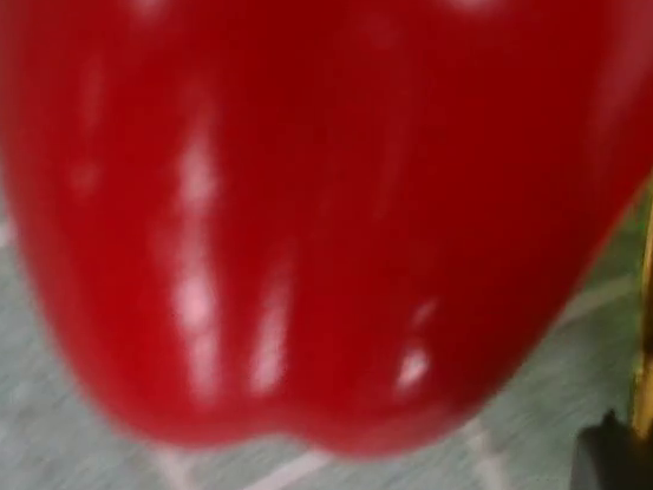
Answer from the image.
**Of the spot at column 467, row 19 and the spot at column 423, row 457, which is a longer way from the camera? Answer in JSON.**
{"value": "spot at column 423, row 457"}

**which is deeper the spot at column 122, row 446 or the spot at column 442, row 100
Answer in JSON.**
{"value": "spot at column 122, row 446"}

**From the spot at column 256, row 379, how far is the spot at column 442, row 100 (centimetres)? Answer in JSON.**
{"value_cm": 2.9}

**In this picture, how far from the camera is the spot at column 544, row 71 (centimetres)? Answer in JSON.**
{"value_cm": 8.8}

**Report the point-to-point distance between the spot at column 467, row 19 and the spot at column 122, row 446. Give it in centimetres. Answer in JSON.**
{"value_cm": 8.8}

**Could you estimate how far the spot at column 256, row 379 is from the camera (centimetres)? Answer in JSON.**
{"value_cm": 9.3}

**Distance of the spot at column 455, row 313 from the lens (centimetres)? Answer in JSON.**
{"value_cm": 9.5}

